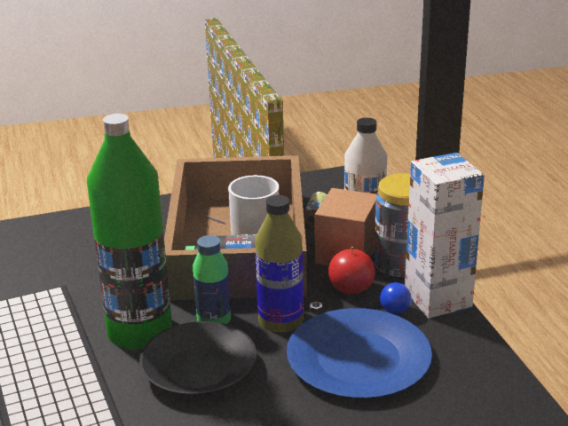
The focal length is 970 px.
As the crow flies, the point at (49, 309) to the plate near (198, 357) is 0.2 meters.
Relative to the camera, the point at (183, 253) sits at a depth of 1.3 meters.
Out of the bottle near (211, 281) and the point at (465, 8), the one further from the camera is the point at (465, 8).
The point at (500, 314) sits 2.8 meters from the camera.
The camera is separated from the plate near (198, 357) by 1.3 meters.
